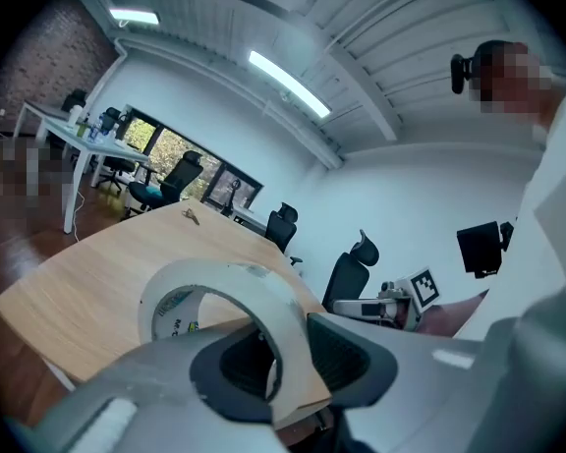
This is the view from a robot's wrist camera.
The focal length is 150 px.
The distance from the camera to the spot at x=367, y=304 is 211 millimetres.
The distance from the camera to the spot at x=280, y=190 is 3064 millimetres.
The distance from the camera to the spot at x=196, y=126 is 2295 millimetres.
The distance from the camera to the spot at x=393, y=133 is 1403 millimetres.
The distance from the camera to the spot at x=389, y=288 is 248 millimetres.
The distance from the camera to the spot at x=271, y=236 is 1788 millimetres.
